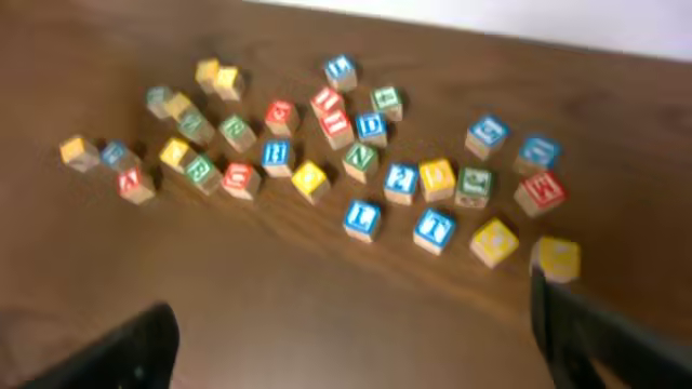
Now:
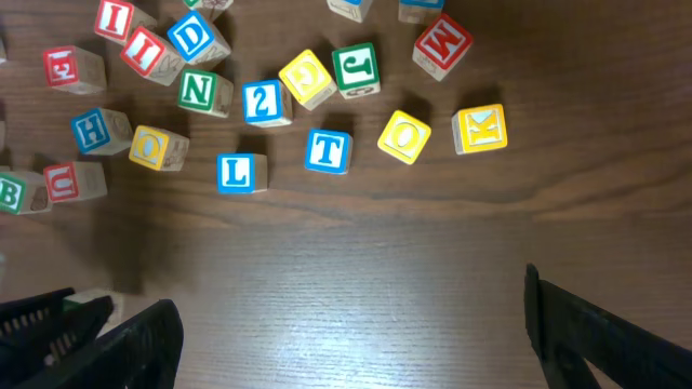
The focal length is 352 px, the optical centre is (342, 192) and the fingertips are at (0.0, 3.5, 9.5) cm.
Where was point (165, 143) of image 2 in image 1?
[321, 179]
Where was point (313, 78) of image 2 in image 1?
[442, 178]
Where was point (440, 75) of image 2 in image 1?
[534, 210]
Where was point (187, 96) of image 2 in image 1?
[351, 158]
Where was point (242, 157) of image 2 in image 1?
[371, 209]
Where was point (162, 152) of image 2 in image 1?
[316, 184]
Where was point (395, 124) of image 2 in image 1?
[492, 229]
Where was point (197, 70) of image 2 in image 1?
[365, 146]
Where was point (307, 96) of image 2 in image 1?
[434, 188]
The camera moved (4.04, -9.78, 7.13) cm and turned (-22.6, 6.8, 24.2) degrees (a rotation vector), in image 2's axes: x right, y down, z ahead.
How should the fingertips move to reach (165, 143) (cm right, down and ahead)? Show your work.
Same point in image 1: (321, 179)
Lens distortion: small
Without the rotation = (321, 179) rotated by (22.6, -6.8, -24.2) degrees = (240, 54)
Disparity in y = 54 − 143 = -89 px
Pixels from centre = 54 − 192 = -138 px
Depth = (focal length × move down − pixels from centre × move ahead) / disparity = (352 × (-9.78) − (-138) × 7.13) / (-89) = (-3442.56 − (-983.94)) / (-89) = -2458.62 / (-89) = 27.6 cm
Right of the camera = (x − centre x) × depth / focal length = (165 − 342) × 27.6 / 352 = -13.9 cm
Down from the camera = (y − centre y) × depth / focal length = (143 − 192) × 27.6 / 352 = -3.8 cm
Offset = (right, down, depth) − fingertips = (-13.9, -3.8, 27.6) − (0.0, 3.5, 9.5) = (-13.9, -7.3, 18.1) cm
Between the fingers? no
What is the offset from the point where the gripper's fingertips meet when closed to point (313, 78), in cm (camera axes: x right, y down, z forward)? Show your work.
Same point in image 1: (442, 178)
Lens distortion: small
Without the rotation = (442, 178) rotated by (22.6, -6.8, -24.2) degrees = (361, -1)
Disparity in y = -1 − 78 = -79 px
Pixels from centre = -1 − 192 = -193 px
Depth = (focal length × move down − pixels from centre × move ahead) / disparity = (352 × (-9.78) − (-193) × 7.13) / (-79) = (-3442.56 − (-1376.09)) / (-79) = -2066.47 / (-79) = 26.2 cm
Right of the camera = (x − centre x) × depth / focal length = (313 − 342) × 26.2 / 352 = -2.2 cm
Down from the camera = (y − centre y) × depth / focal length = (78 − 192) × 26.2 / 352 = -8.5 cm
Offset = (right, down, depth) − fingertips = (-2.2, -8.5, 26.2) − (0.0, 3.5, 9.5) = (-2.2, -12.0, 16.7) cm
Between the fingers? no
